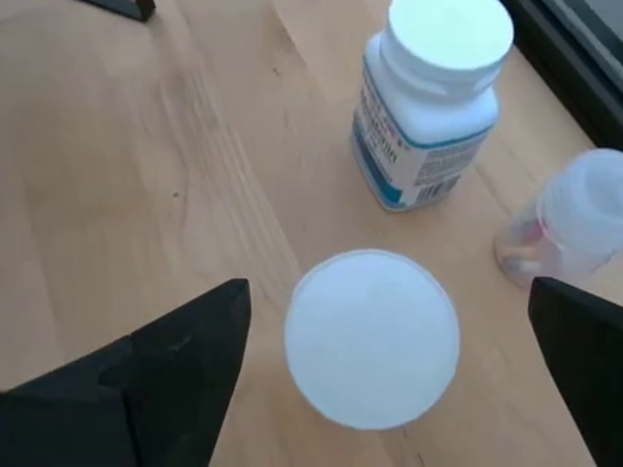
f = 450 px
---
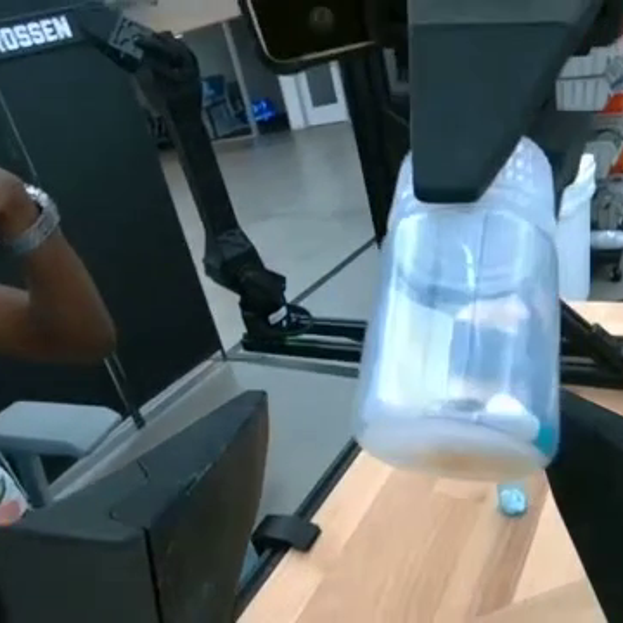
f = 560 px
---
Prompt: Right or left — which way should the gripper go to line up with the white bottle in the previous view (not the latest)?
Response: Right.

